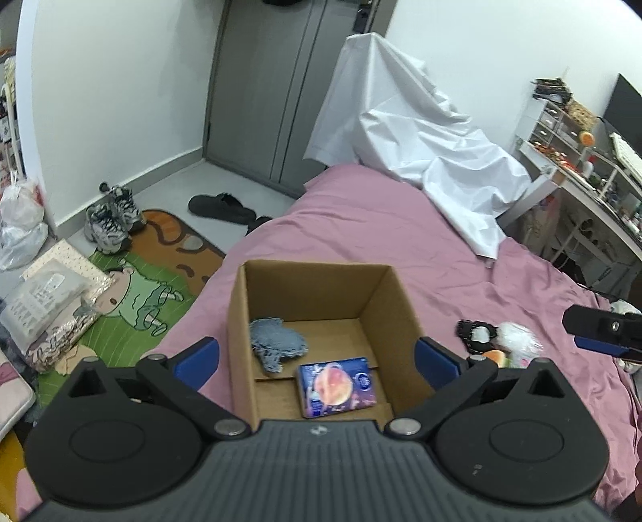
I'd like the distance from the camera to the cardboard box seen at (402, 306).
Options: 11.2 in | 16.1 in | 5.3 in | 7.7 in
11.2 in

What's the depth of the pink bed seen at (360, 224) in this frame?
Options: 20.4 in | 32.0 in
20.4 in

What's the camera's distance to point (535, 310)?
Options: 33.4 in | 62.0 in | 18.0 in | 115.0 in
18.0 in

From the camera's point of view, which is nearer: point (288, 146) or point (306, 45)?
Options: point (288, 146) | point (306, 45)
point (306, 45)

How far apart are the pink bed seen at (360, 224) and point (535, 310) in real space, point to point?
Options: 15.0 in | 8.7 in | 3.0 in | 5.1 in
15.0 in

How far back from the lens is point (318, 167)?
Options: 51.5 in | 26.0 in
51.5 in

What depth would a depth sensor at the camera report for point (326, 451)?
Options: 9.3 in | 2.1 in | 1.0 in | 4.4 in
2.1 in

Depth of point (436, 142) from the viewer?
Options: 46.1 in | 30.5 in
30.5 in

